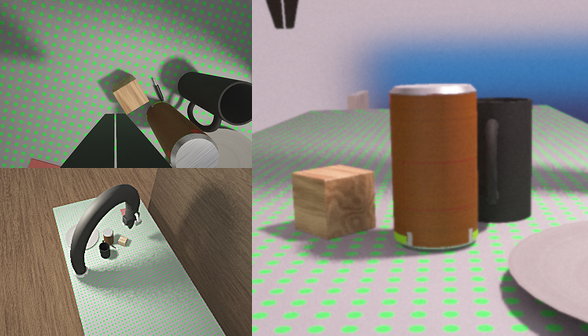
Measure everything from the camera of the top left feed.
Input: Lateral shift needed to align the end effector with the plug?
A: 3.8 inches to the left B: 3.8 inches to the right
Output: B
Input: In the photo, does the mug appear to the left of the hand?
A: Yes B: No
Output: B
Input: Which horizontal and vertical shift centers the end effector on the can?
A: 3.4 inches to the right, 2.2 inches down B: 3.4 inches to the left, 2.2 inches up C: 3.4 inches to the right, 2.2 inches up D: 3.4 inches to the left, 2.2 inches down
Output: A
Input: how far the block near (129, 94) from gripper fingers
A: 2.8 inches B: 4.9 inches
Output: B
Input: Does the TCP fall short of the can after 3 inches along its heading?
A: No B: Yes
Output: A
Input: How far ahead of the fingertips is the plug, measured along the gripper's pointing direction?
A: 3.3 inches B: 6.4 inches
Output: B
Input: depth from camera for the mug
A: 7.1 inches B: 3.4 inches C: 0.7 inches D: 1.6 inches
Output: A
